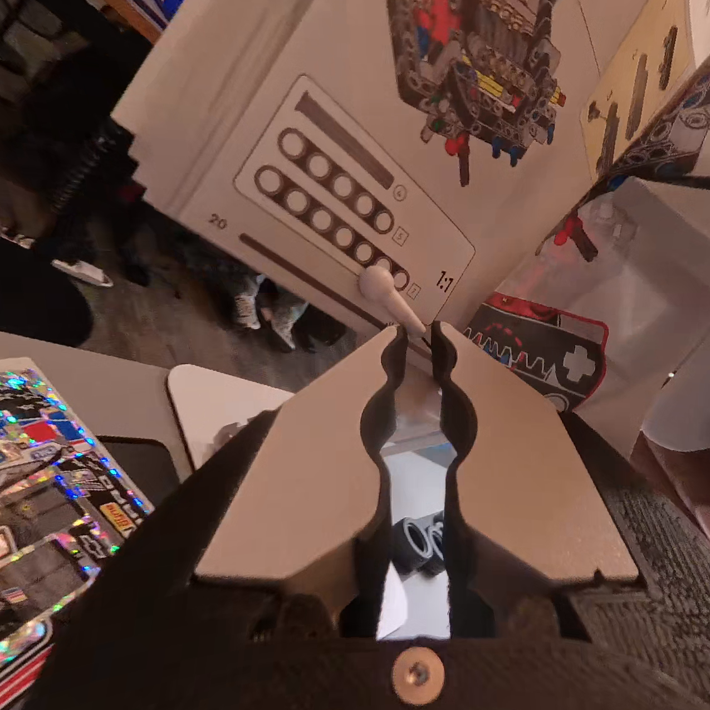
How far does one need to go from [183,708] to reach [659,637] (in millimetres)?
57

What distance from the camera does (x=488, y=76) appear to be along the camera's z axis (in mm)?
124

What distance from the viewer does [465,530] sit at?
0.224 feet

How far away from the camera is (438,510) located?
562mm

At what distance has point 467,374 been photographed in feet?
0.34

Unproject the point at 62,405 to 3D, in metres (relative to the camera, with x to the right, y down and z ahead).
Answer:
(-0.149, 0.028, 0.262)

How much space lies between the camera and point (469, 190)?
135 mm

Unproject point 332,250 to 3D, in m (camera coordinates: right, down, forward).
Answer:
(-0.005, -0.029, 0.127)

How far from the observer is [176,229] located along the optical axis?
7.406ft

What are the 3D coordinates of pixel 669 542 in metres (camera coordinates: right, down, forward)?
(0.049, 0.029, 0.062)

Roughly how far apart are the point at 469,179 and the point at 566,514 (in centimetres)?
10.3

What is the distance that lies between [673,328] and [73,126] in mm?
2069

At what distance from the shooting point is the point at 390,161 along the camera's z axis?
123mm

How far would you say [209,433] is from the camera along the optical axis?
32.3 centimetres

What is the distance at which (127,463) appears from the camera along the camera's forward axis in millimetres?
266
